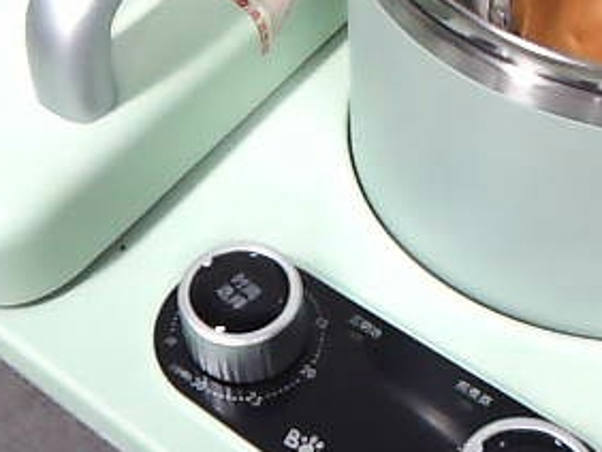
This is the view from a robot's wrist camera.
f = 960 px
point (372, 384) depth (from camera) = 9.9 inches
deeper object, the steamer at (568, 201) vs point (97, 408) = point (97, 408)
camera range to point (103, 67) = 10.4 inches
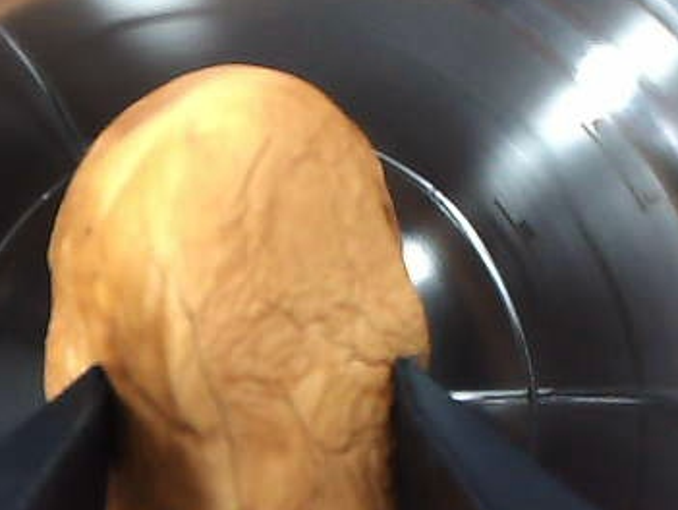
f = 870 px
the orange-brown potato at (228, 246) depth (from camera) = 4.1 inches
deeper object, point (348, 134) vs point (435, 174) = point (435, 174)
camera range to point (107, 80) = 5.8 inches
